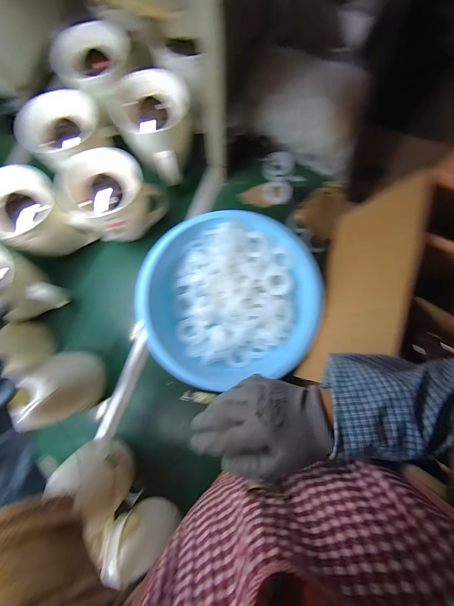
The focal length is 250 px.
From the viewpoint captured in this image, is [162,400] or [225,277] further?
[162,400]

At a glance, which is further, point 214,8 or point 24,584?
point 214,8

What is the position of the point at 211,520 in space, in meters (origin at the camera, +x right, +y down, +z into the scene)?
(-0.017, 0.239, 0.271)

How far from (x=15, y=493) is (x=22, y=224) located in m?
0.507

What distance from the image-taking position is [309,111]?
60.7 cm

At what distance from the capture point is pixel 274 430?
0.776 feet

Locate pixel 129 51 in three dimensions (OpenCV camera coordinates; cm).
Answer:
(-22.7, -58.4, 57.3)

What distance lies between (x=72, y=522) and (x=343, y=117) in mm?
919

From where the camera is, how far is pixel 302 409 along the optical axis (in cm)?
24.9

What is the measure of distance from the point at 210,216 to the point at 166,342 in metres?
0.285

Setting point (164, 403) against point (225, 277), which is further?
point (164, 403)

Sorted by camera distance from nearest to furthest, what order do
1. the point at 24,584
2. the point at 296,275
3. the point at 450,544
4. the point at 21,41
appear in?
the point at 450,544 < the point at 24,584 < the point at 296,275 < the point at 21,41

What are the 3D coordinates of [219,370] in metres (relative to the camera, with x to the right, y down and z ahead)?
(-0.017, 0.151, 0.554)

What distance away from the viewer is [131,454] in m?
0.575

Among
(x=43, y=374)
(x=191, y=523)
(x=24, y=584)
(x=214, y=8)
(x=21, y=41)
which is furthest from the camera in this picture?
(x=21, y=41)

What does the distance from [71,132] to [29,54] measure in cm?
33.7

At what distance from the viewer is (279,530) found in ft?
0.653

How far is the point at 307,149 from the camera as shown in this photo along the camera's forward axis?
0.659m

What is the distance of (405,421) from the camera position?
231mm

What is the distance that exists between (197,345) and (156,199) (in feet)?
1.234

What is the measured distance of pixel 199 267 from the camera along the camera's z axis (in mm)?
585

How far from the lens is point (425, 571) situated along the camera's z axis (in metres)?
0.162

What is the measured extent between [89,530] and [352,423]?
51.0cm
